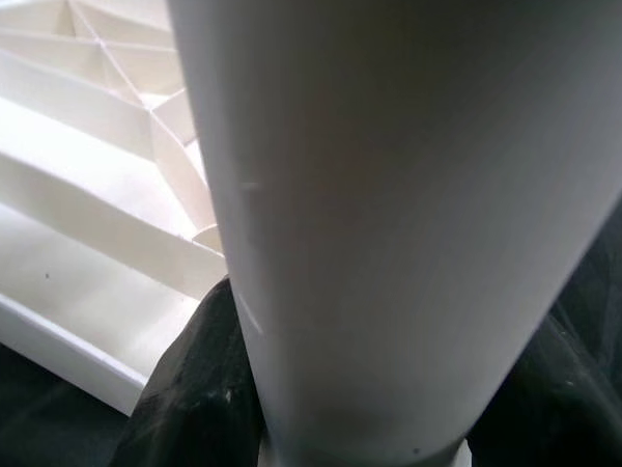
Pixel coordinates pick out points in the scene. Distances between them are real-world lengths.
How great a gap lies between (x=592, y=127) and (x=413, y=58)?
2.3cm

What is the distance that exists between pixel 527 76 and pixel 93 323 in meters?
0.19

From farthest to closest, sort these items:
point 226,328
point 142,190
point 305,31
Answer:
point 142,190, point 226,328, point 305,31

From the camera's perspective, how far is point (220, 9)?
46 mm

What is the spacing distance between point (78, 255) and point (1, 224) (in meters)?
0.04

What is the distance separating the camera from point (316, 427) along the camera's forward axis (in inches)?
2.33

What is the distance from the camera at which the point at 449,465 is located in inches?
2.46

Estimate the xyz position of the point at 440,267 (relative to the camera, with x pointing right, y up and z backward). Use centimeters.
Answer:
(1.7, -0.4, -5.5)

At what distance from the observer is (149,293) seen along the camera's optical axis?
7.77 inches

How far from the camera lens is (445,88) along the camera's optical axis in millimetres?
43

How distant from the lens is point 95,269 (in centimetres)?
20.2

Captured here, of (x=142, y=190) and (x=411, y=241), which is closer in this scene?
(x=411, y=241)

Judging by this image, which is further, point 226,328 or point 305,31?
point 226,328

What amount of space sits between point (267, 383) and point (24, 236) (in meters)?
0.20

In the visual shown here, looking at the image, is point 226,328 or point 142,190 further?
point 142,190

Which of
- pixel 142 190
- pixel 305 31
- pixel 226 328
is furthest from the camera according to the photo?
pixel 142 190

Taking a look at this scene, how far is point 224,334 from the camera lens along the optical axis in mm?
63

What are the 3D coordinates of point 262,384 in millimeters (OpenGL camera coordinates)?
(-7, -22, -62)

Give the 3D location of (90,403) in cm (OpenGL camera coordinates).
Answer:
(-7.9, -6.1, -15.2)

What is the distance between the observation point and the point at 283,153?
0.168 feet

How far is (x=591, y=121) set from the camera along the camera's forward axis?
0.152 ft
